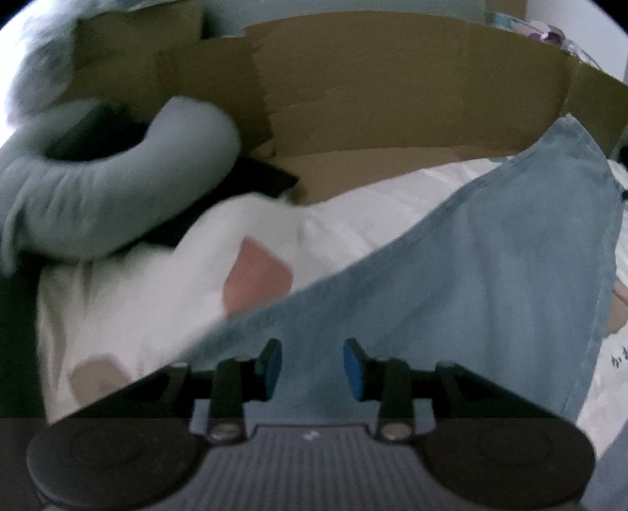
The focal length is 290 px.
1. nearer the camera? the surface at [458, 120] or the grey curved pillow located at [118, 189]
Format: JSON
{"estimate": "grey curved pillow located at [118, 189]"}
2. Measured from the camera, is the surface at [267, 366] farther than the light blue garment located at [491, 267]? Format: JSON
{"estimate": false}
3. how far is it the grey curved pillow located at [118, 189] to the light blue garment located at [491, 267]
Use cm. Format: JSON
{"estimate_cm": 30.8}
